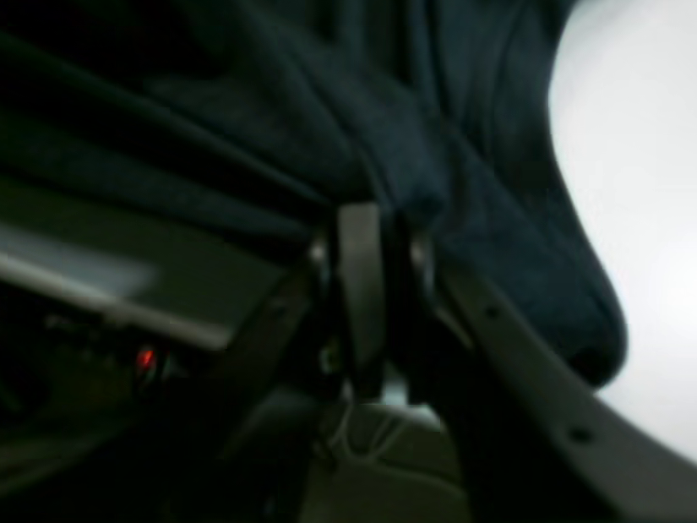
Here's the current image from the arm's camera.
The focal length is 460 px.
Q1. I need to know: is pixel 367,461 over 50 cm from the camera? Return JSON.
A1. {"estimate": true}

Q2. How far is pixel 665,21 from me, looking through this camera, in cm? Return JSON.
A2. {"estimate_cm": 16.9}

Q3. Can you tell how far pixel 634,201 is from the camera, in cm? Return JSON.
A3. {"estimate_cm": 15.7}

Q4. Please tell me the depth of pixel 687,397 as seen from the camera. [cm] Return JSON.
A4. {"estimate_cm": 14.3}

